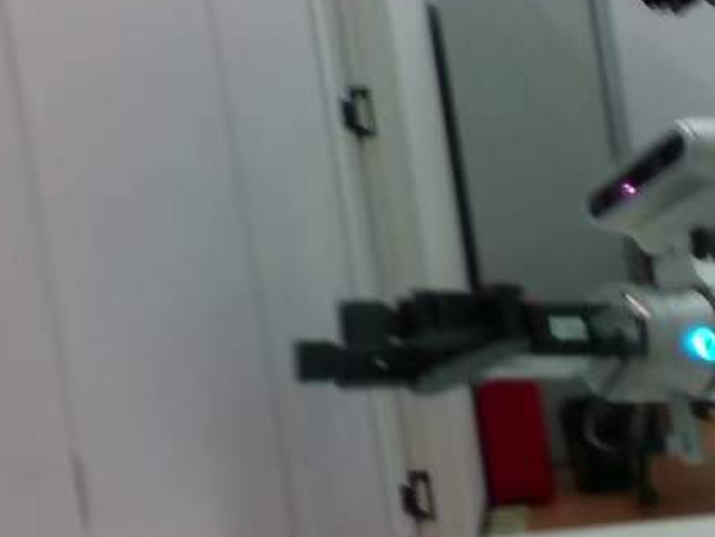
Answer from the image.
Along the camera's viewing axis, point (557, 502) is 2.506 m out.
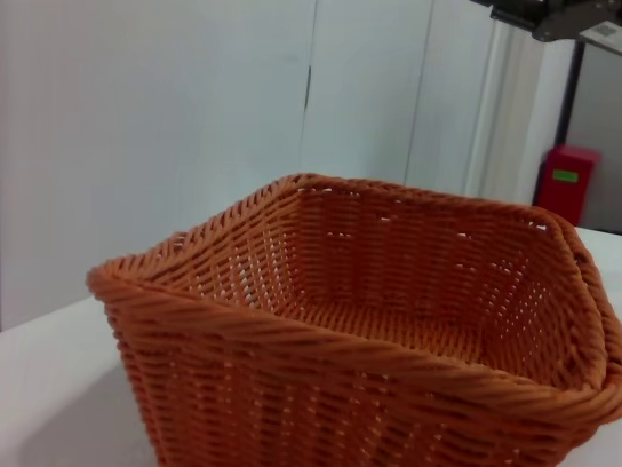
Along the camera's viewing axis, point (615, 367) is 0.247 m out.
